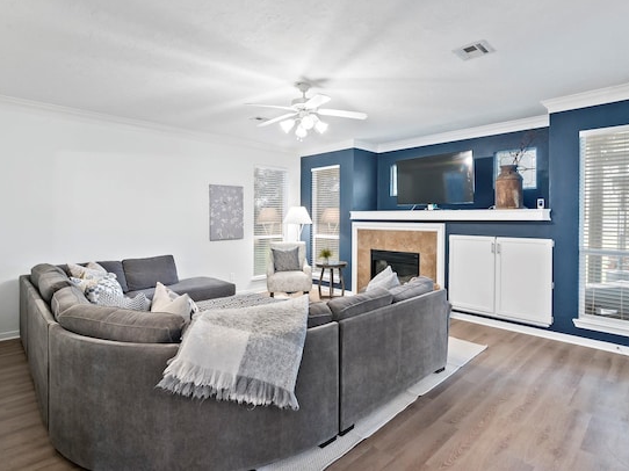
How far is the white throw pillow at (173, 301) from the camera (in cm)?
224.6
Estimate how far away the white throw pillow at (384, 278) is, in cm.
307.4
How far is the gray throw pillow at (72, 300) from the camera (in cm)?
227.7
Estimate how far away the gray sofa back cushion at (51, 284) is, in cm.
273.4
